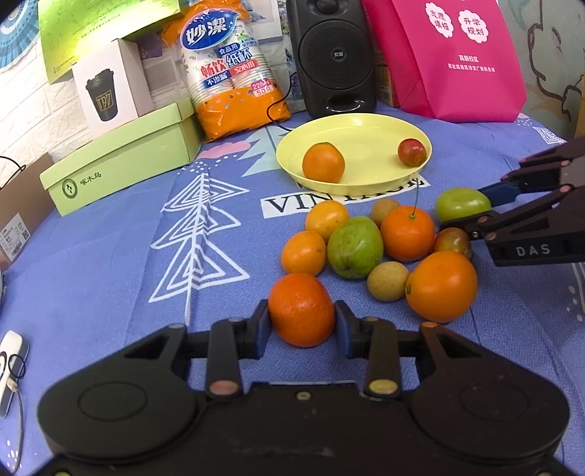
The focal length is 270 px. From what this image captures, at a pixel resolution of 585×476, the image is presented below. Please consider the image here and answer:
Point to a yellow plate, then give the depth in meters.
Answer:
[366, 125], 0.376 meters

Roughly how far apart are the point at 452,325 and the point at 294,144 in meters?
0.30

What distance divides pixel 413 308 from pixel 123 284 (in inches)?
9.48

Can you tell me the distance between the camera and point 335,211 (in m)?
0.21

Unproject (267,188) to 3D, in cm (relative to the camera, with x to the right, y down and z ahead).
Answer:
(-3.7, -6.0, 29.8)

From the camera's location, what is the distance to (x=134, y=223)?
0.943 feet

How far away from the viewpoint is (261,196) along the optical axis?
0.944 feet

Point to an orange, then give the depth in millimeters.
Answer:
(301, 309), 131 millimeters

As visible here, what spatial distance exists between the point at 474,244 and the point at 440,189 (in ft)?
0.27

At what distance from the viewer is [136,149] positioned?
34.3 centimetres

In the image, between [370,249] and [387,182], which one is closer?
[370,249]

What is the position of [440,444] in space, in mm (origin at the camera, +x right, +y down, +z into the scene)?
(28, 41, 38)

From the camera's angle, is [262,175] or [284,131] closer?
[262,175]

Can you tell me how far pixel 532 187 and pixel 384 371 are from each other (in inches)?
8.51

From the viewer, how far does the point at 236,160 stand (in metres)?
0.37

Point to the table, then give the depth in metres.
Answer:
(110, 256), 0.246 metres

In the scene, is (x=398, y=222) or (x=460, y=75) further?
(x=460, y=75)

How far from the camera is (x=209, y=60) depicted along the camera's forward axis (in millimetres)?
364

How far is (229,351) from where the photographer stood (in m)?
0.08

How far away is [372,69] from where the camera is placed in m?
0.38
